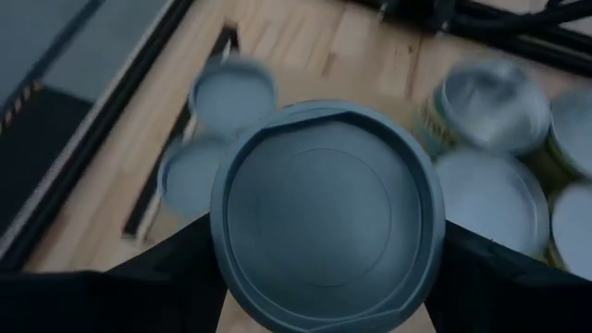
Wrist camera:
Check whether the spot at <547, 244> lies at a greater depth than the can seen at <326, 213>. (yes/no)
Yes
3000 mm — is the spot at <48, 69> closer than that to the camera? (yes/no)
Yes
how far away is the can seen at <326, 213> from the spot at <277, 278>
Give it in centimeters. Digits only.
2.3
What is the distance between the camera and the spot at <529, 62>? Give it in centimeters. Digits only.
51.9
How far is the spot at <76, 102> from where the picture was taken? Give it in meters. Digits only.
1.356
